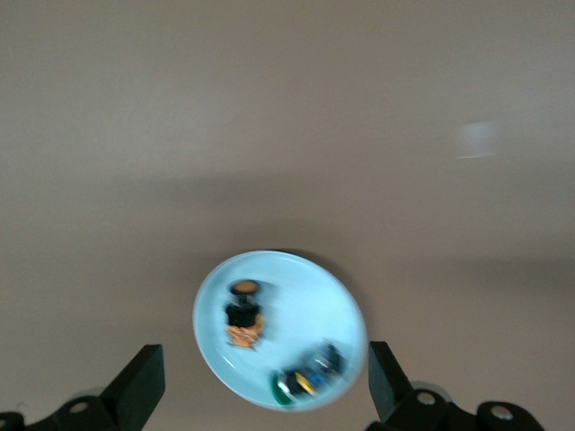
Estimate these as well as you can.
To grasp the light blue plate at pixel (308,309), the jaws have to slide right.
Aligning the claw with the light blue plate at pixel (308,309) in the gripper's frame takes 2.9 centimetres right and 5.1 centimetres down.
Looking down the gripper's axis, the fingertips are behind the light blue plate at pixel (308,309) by 20.2 centimetres.
